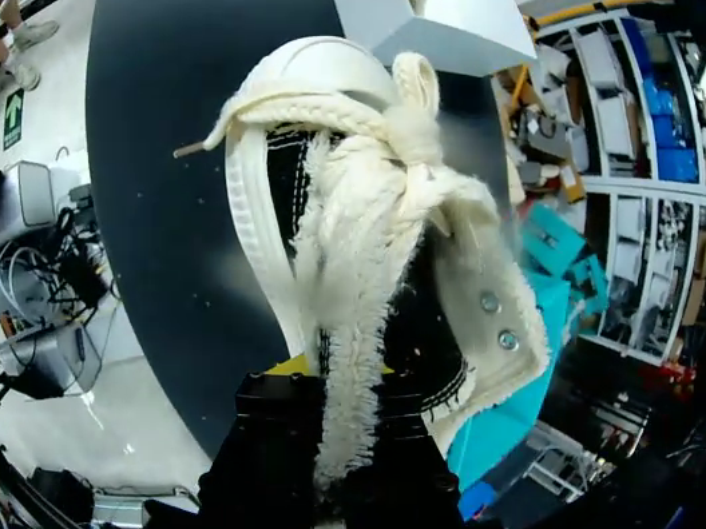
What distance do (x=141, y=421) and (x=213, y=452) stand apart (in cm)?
104.6

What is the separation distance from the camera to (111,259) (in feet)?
0.79

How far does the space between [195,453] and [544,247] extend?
2.14 meters

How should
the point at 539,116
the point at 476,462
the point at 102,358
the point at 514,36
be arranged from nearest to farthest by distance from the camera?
the point at 514,36 < the point at 476,462 < the point at 102,358 < the point at 539,116

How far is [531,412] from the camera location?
0.52 m

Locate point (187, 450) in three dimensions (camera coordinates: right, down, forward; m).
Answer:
(-0.804, 0.970, 1.021)

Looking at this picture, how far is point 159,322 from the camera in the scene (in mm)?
280

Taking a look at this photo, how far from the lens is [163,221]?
26.5 centimetres

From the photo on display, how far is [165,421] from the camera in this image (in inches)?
37.45

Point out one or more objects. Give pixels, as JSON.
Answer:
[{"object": "shoe", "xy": [371, 222]}]

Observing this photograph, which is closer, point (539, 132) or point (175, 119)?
point (175, 119)

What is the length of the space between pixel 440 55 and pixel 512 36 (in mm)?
192

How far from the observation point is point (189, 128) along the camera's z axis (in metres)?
0.26

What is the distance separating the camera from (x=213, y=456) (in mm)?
338

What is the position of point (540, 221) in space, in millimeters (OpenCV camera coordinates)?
(1084, -227, 1354)

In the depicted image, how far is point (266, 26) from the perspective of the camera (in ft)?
0.85

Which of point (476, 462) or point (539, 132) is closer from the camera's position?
point (476, 462)

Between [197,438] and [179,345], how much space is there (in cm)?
17.0
